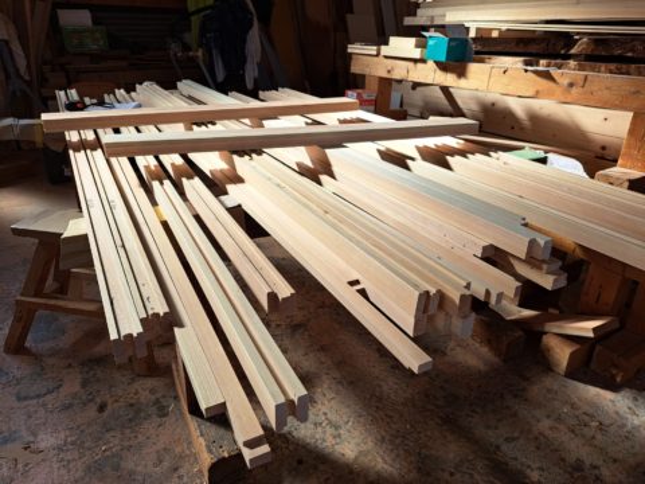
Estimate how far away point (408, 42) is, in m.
4.114
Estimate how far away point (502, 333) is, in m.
2.128
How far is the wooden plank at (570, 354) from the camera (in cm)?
161.0
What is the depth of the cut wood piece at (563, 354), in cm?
161.0
